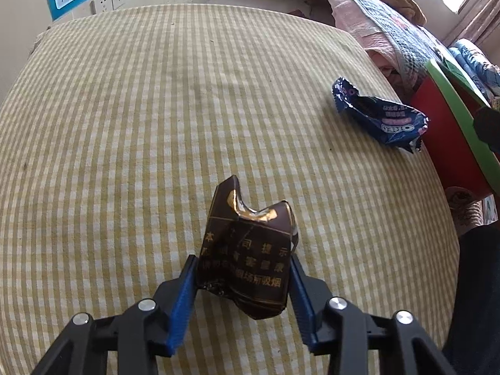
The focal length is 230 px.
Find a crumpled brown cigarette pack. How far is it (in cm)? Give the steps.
Pixel: (247, 252)
Opposite edges: (203, 238), (291, 257)
Apparent size = sqrt((291 - 203)^2 + (257 - 238)^2) = 90 px
Physical size: about 4.1 cm
Distance = focal length * physical size / apparent size = 230 * 4.1 / 90 = 10.5 cm
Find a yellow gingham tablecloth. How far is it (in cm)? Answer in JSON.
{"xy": [132, 135], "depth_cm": 15.7}
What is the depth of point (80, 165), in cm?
14.0
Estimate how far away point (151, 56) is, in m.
0.19
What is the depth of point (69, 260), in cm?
11.6
